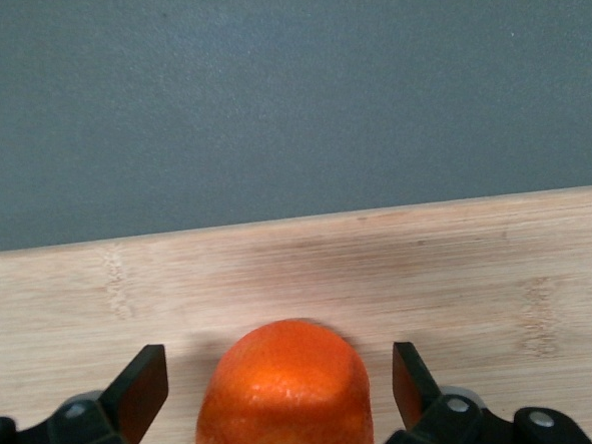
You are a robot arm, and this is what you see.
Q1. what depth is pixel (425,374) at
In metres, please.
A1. 0.122 metres

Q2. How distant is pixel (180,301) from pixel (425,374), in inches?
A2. 4.2 inches

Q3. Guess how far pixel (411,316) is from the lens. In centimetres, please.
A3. 16.9 centimetres

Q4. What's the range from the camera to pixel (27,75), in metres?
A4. 0.177 metres

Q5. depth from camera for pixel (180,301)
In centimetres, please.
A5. 17.3 centimetres

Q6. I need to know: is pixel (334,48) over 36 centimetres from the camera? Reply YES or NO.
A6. NO

